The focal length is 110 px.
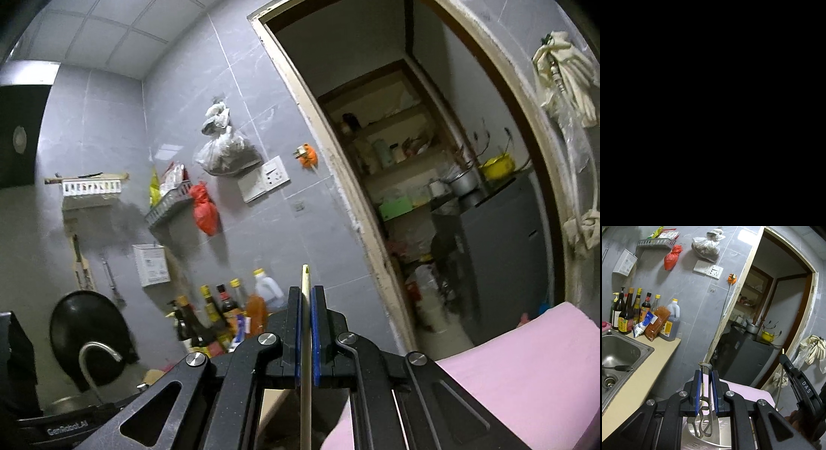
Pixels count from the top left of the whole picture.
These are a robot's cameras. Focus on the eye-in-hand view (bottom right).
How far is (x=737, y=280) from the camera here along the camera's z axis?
616mm

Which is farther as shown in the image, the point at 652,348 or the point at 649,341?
the point at 649,341

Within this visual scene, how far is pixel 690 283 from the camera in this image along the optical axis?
0.598 meters

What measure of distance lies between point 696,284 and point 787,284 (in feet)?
5.225

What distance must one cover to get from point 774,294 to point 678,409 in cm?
212.9

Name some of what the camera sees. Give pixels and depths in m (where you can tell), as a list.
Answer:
- sink (642, 346): 0.444 m
- perforated steel holder (708, 433)
- bent metal wire utensil (705, 400)
- spatula (616, 368): 0.273 m

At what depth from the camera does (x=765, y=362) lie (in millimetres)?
1302

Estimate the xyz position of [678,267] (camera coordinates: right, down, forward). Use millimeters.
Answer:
(-218, -469, 551)

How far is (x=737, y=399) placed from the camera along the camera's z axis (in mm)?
72

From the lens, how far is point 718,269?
56.9cm

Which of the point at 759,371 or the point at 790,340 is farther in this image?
the point at 759,371

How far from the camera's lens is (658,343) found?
541 millimetres

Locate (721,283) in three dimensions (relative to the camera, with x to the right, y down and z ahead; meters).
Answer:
(0.049, -0.345, 0.610)

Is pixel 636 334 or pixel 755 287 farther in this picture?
pixel 755 287

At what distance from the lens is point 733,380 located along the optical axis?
1.330m

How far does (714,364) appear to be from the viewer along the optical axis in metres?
1.840

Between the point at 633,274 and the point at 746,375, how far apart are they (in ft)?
5.324

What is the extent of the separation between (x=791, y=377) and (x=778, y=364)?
0.930 metres
